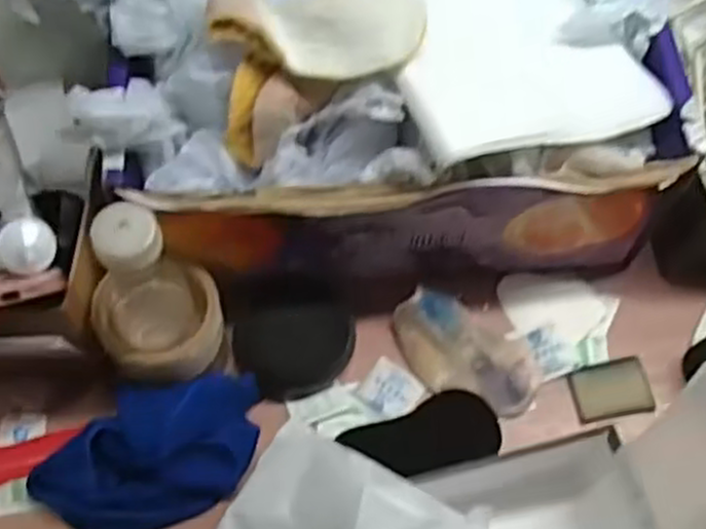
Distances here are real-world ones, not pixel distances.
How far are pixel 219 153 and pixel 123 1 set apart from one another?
4.80 inches

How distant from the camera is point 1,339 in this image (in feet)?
1.869

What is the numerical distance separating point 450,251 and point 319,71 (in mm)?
182

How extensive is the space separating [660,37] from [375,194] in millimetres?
235

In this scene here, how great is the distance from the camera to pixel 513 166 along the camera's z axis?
0.563 m

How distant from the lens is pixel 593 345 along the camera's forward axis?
65.4 centimetres

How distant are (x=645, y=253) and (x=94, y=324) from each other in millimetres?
441

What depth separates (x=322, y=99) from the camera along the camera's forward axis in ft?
1.835

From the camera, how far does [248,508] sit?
53.0cm

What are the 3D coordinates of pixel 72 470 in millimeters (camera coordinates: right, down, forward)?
(-201, 148, 569)

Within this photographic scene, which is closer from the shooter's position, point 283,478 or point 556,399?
point 283,478

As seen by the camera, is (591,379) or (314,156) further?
(591,379)

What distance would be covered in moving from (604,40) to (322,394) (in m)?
0.330

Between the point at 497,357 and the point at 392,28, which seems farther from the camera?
the point at 497,357

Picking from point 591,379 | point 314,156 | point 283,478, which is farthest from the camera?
point 591,379

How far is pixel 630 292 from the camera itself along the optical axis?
0.677 metres

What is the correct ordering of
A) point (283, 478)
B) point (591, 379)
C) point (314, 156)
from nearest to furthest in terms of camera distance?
point (283, 478)
point (314, 156)
point (591, 379)

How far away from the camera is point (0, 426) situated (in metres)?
0.612

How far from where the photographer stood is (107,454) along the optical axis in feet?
1.854

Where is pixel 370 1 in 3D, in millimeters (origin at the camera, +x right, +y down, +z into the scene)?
(10, -163, 535)

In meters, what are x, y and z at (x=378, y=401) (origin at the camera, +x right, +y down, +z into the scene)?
(0.020, 0.106, 0.626)

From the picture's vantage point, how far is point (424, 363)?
2.096 ft

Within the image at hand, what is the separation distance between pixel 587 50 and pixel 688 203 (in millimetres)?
133
